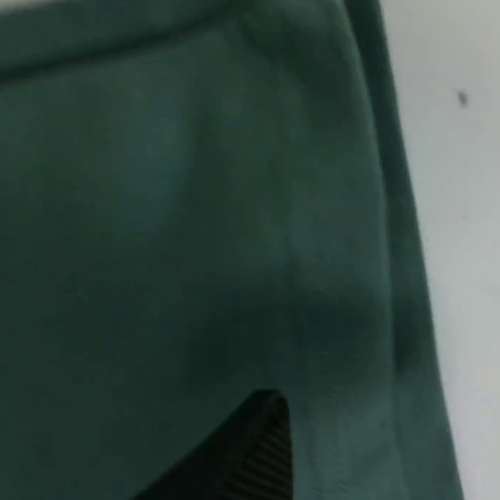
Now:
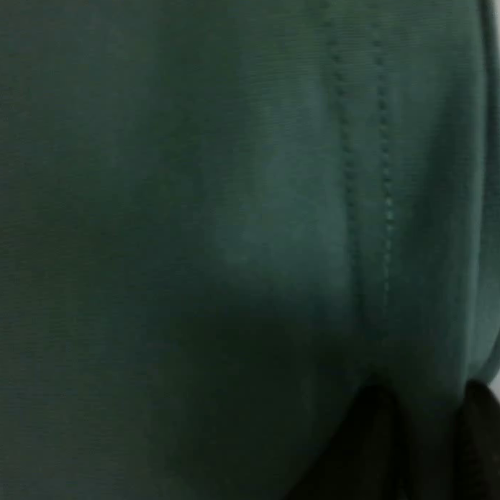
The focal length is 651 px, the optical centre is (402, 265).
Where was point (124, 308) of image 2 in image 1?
[158, 365]
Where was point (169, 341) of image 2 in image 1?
[190, 387]
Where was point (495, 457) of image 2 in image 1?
on the gripper
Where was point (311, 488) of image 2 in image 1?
on the gripper
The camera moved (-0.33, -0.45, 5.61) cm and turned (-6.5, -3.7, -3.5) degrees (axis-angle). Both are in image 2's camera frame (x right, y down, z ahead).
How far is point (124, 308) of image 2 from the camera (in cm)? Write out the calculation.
Same point in image 1: (158, 365)
Lens distortion: small
Corrected for the turn = (158, 365) rotated by (6.5, 3.7, 3.5) degrees = (204, 276)
Disparity in x = 204 - 124 = 80 px
Pixels from centre = 204 - 402 = -198 px
Depth = (focal length * move right - pixels from centre * move ahead) / disparity = (651 * (-0.33) - (-198) * 5.61) / 80 = (-214.83 - (-1110.78)) / 80 = 895.95 / 80 = 11.2 cm
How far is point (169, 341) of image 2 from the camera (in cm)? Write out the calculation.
Same point in image 1: (190, 387)
Lens distortion: small
Corrected for the turn = (190, 387) rotated by (6.5, 3.7, 3.5) degrees = (234, 299)
Disparity in x = 234 - 169 = 65 px
Pixels from centre = 234 - 402 = -168 px
Depth = (focal length * move right - pixels from centre * move ahead) / disparity = (651 * (-0.33) - (-168) * 5.61) / 65 = (-214.83 - (-942.48)) / 65 = 727.65 / 65 = 11.2 cm
